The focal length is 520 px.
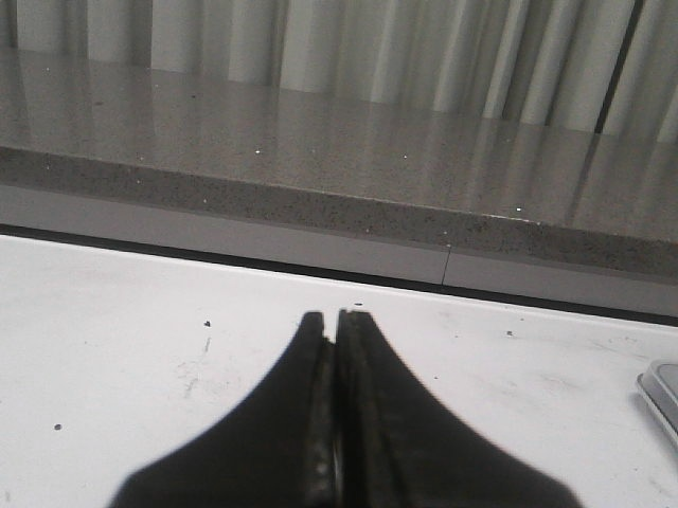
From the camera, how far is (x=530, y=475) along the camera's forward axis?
60 mm

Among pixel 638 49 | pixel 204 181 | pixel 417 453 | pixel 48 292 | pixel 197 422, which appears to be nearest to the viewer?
pixel 417 453

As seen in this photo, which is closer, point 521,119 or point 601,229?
point 601,229

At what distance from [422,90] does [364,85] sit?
0.12 metres

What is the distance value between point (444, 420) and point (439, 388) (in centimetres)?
35.4

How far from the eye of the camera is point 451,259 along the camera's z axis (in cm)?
54.7

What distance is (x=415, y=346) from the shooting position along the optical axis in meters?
0.46

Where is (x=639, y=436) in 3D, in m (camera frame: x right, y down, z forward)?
(0.222, 0.153, 0.388)

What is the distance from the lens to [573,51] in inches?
42.48

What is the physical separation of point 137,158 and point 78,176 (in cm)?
5.8

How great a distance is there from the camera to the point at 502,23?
3.442 feet

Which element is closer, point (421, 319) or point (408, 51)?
point (421, 319)

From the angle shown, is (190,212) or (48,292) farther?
(190,212)

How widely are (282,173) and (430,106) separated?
0.65 meters

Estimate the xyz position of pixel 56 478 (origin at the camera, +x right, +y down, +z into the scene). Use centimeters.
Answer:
(-15.8, 13.8, 29.1)

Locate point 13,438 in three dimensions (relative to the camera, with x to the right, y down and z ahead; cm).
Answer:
(-19.5, 12.4, 31.2)

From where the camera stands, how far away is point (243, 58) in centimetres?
109.5

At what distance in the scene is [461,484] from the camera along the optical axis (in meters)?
0.06

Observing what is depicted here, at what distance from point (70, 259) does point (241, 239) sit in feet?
0.55

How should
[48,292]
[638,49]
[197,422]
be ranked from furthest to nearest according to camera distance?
[638,49]
[48,292]
[197,422]

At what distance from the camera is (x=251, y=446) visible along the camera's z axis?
66 millimetres

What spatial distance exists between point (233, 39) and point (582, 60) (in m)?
0.71

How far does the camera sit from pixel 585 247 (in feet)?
1.71
